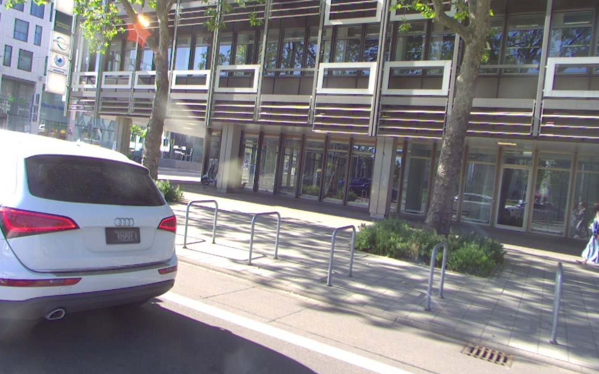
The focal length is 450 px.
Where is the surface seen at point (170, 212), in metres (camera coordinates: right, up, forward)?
(-1.18, -0.22, 4.07)

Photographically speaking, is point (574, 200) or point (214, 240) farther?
point (574, 200)

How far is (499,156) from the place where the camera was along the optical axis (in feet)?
58.4

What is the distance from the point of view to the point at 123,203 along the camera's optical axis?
3.64 meters

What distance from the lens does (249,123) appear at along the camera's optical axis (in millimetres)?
19809

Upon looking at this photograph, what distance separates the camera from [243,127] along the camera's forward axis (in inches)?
848

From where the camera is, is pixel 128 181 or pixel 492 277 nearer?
pixel 128 181

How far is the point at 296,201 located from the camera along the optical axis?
2085 centimetres

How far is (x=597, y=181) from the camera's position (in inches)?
721

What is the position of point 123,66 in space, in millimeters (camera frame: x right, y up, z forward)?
(-9510, 6269, 24004)

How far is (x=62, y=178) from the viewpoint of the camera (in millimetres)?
3483

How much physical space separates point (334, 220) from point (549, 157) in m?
9.33

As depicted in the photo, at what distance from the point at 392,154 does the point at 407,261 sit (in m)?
7.81

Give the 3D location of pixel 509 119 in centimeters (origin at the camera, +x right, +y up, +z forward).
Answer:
(680, 210, 1483)

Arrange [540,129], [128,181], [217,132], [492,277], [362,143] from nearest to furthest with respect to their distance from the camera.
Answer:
[128,181]
[492,277]
[540,129]
[362,143]
[217,132]

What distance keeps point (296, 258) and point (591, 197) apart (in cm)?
1533

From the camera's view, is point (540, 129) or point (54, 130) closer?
point (540, 129)

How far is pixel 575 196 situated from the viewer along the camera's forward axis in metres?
16.6

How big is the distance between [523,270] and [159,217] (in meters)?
8.89

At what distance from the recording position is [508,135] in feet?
48.4

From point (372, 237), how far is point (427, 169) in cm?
1383

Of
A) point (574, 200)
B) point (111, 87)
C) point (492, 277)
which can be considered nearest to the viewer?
point (492, 277)

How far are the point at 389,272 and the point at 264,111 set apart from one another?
12.2 metres
